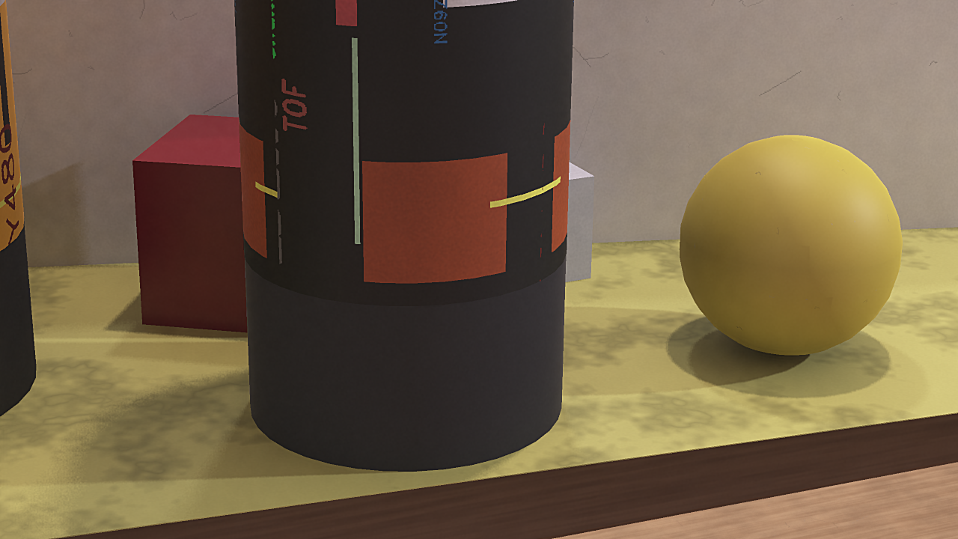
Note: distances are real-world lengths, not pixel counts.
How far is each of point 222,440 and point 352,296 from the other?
54 mm

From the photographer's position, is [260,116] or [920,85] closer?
[260,116]

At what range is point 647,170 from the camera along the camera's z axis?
0.537m

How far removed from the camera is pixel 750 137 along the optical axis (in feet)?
1.768

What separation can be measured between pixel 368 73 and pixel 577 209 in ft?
0.490

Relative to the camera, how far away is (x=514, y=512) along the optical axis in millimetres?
421

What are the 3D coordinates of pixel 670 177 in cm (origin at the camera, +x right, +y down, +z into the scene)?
(5.9, -2.8, 53.9)

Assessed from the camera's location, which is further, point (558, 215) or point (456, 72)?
point (558, 215)

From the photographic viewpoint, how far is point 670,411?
0.429 metres

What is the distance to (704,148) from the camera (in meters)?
0.538

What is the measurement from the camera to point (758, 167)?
43.9cm

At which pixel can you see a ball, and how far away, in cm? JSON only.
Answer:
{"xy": [790, 245], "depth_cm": 42.9}

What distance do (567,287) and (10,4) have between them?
17.5 cm

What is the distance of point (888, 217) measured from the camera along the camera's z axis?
0.440 metres

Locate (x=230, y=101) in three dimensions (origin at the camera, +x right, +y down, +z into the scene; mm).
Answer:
(-72, -48, 510)

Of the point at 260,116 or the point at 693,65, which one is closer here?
the point at 260,116

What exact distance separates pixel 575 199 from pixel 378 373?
0.131m

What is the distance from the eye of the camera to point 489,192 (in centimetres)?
38.0
